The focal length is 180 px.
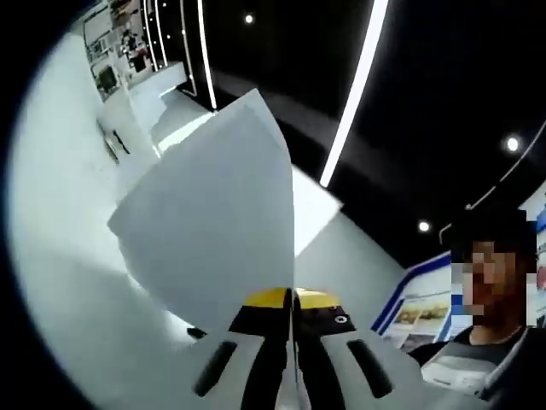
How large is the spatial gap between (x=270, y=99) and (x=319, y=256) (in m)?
2.662

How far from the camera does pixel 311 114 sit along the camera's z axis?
241.5 centimetres

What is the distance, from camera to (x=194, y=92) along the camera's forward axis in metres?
4.363

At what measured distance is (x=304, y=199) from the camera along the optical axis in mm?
3016

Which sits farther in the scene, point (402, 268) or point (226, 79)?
point (226, 79)

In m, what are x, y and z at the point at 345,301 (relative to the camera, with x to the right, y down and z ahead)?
(0.799, 1.321, 2.155)

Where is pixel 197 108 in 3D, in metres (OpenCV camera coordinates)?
(-2.677, -2.843, 4.272)

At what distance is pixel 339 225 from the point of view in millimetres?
2814

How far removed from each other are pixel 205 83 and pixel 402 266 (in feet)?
20.061

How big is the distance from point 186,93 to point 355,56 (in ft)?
19.428

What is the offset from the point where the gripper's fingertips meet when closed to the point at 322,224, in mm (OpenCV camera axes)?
(551, 246, 2685)

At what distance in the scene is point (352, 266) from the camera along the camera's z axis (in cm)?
244.2

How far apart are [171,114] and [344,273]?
238.43 inches

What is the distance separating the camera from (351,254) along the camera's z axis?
2.559m

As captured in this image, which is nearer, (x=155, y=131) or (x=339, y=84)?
(x=339, y=84)

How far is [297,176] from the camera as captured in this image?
3258mm

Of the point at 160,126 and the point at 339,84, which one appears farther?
the point at 160,126

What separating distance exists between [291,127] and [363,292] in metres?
2.848

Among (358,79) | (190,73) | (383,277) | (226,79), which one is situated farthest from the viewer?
(190,73)

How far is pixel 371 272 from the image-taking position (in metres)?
2.394

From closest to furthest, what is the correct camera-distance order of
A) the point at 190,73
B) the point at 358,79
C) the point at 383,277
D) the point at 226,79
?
1. the point at 358,79
2. the point at 383,277
3. the point at 226,79
4. the point at 190,73

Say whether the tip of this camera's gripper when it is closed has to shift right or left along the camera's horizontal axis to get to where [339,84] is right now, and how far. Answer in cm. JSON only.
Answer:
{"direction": "right", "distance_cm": 63.4}

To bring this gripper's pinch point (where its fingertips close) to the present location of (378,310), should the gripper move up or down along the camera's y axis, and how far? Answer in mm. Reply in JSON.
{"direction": "down", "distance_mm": 1460}

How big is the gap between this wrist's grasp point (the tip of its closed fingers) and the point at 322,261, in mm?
2529

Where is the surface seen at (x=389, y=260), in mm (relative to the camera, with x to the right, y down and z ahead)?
(1640, 884, 2497)

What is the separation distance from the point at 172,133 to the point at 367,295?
540.5 centimetres

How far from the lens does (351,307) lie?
209.6 cm
